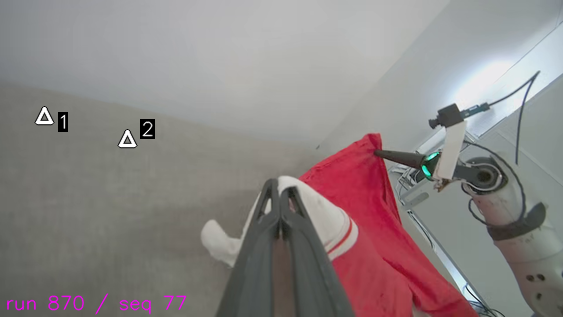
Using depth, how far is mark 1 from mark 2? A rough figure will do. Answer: 8 centimetres
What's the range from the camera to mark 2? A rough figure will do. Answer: 26 centimetres
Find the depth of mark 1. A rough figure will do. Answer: 22 centimetres
